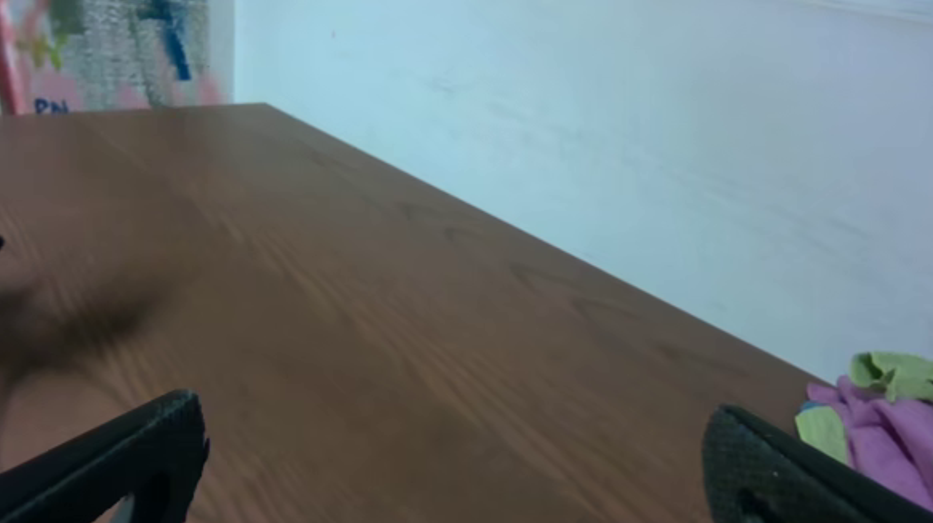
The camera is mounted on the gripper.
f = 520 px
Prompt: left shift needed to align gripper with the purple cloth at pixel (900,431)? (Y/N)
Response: N.

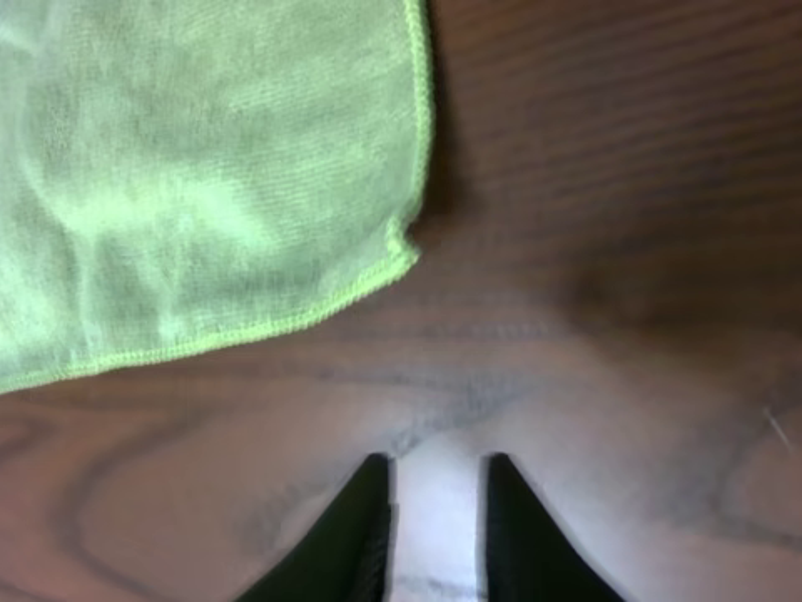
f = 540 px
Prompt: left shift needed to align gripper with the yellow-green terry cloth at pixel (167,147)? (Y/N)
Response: Y.

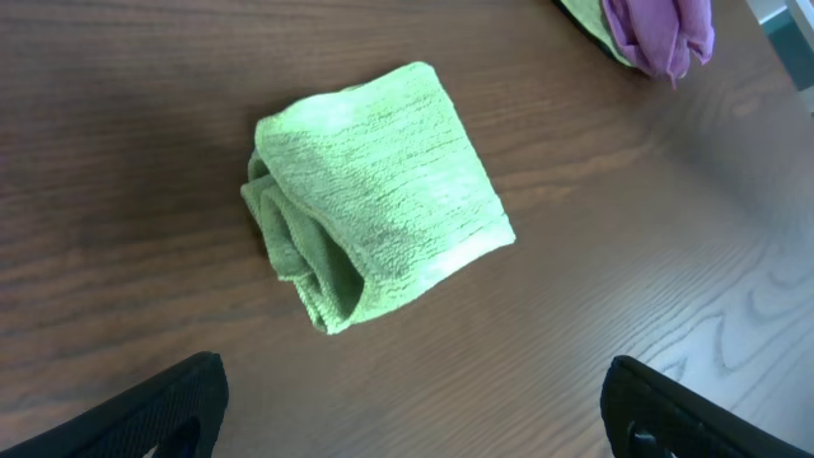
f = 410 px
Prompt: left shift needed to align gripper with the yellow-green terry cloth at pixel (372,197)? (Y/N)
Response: Y.

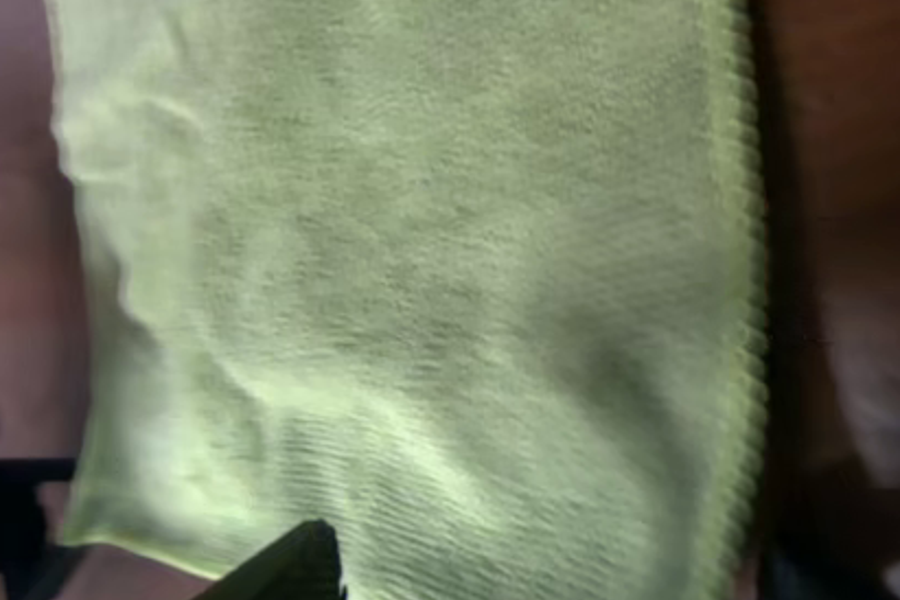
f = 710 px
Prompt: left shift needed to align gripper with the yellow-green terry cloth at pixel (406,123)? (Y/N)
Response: Y.

